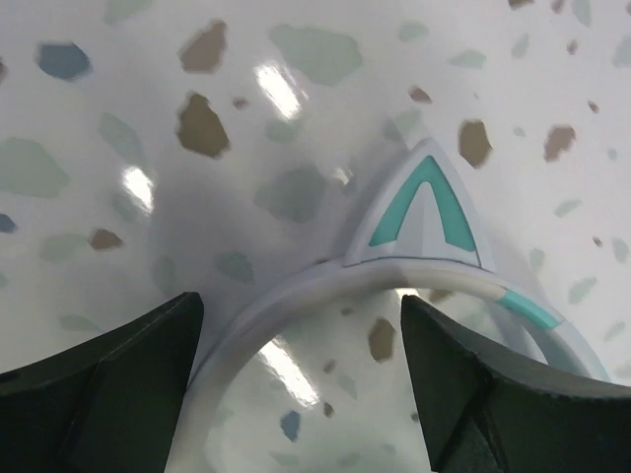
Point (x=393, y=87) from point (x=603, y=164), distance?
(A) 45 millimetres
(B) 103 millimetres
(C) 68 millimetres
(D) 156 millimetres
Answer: B
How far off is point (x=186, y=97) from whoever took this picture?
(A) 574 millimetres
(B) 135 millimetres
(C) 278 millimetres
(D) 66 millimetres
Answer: B
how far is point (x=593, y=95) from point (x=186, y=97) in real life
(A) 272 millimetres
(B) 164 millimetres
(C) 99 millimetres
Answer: B
